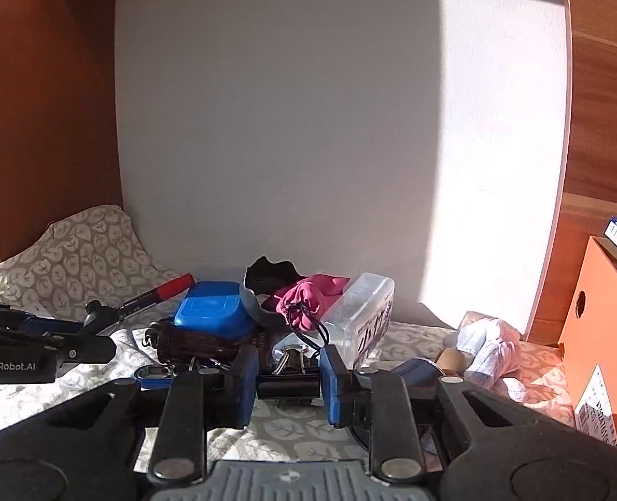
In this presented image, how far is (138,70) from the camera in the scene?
34.7 centimetres

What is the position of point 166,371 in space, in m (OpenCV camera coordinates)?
(-0.092, 0.078, 0.229)

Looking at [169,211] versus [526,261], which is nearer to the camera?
[526,261]

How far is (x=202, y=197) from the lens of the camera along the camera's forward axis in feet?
1.194

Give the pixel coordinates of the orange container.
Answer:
(610, 334)

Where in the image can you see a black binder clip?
[289, 381]

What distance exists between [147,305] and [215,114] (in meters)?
0.181

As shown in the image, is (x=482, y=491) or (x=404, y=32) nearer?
(x=482, y=491)

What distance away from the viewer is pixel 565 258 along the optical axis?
0.818ft

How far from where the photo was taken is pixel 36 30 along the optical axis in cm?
25.1

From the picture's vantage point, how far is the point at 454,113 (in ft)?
0.846

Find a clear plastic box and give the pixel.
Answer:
(360, 319)

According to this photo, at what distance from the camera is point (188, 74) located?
0.329 meters

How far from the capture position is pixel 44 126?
294 millimetres

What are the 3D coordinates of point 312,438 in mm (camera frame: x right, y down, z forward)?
(3, 100, 188)

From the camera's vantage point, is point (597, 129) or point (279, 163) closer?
point (597, 129)

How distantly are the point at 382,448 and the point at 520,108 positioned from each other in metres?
0.264

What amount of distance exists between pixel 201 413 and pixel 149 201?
0.366 metres

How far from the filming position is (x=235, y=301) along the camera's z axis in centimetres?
27.1

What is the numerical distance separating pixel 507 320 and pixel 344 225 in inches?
6.27
